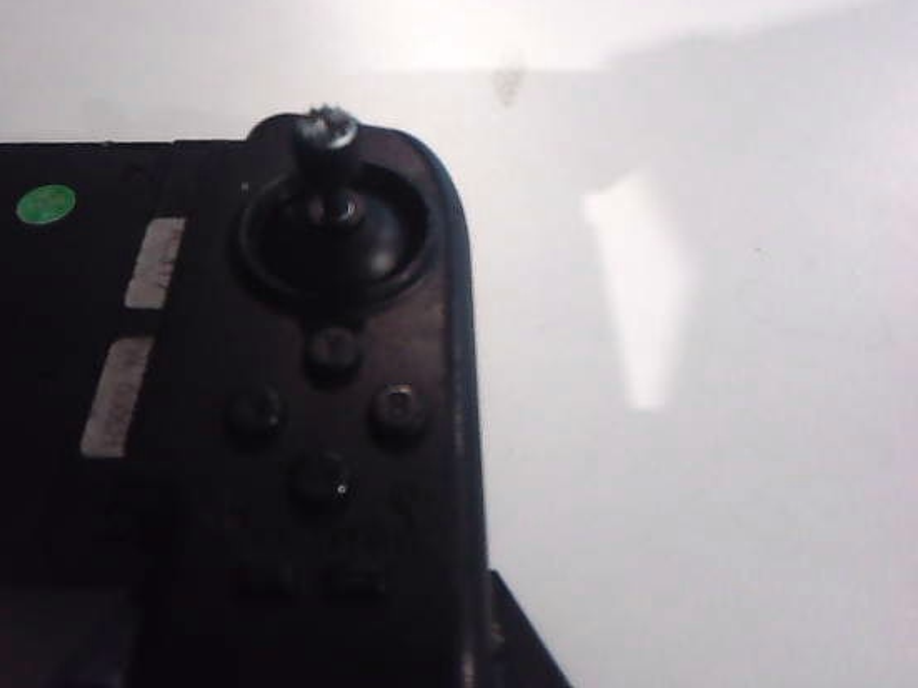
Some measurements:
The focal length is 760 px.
depth to the remote control (centimetres) = 9.5
the remote control sideways distance from gripper (centimetres; count right as positive) = -2.0
Tool tip up/down in camera frame to the remote control = up
